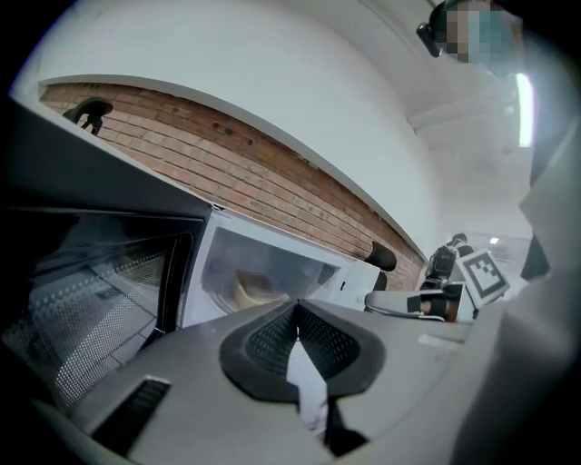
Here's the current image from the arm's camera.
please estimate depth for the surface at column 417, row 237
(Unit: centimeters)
125.0 cm
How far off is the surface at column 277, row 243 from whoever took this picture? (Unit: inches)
9.4 in
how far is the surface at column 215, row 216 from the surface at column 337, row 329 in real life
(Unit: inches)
8.0 in
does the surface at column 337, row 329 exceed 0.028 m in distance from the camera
Yes
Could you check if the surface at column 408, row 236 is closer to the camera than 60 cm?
No
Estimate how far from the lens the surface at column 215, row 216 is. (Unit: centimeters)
19.1 cm
